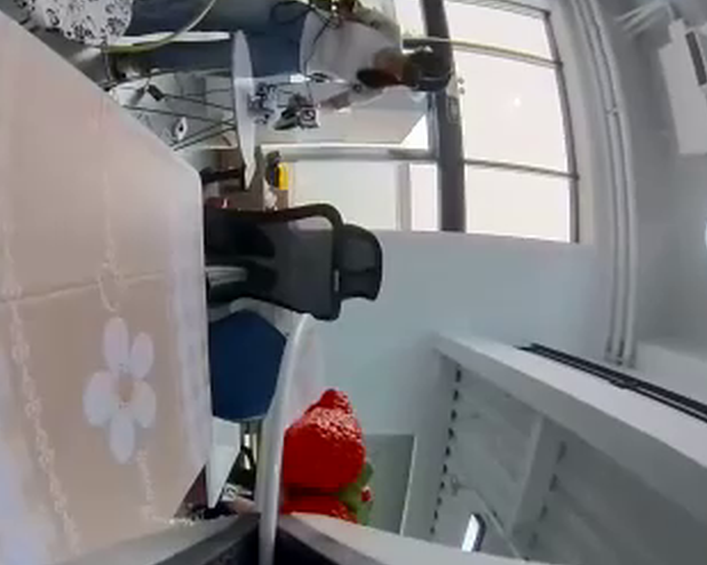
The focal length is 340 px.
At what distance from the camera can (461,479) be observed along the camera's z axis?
11.699 ft

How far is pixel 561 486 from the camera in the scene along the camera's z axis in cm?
204.9

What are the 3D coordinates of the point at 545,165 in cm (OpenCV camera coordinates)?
(263.0, -161.7, 463.0)

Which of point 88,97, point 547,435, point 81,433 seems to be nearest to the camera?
point 81,433

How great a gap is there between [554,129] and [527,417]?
4.026 m

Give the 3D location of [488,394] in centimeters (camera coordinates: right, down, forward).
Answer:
(136.1, 105.4, 329.4)

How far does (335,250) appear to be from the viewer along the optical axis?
1.230 metres

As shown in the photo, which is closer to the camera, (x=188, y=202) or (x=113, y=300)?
(x=113, y=300)

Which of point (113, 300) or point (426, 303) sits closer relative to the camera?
point (113, 300)

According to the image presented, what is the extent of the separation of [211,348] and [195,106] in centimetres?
213.7

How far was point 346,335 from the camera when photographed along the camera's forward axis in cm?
392.2

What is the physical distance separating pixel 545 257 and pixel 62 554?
488.4 cm

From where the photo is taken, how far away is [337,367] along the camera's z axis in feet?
12.844

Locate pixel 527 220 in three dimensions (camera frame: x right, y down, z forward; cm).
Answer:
(231.7, -85.4, 462.7)

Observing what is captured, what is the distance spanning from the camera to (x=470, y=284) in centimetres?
410.8

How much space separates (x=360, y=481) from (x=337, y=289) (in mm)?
1197

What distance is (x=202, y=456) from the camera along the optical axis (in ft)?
2.005

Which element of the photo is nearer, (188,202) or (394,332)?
(188,202)

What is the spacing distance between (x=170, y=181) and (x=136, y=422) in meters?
0.388

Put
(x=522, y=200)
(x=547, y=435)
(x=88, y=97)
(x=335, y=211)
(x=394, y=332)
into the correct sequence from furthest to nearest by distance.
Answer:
(x=522, y=200)
(x=394, y=332)
(x=547, y=435)
(x=335, y=211)
(x=88, y=97)

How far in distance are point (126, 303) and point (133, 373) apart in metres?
0.095

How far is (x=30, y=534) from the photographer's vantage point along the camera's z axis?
15.0 centimetres

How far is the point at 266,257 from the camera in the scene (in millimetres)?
1307
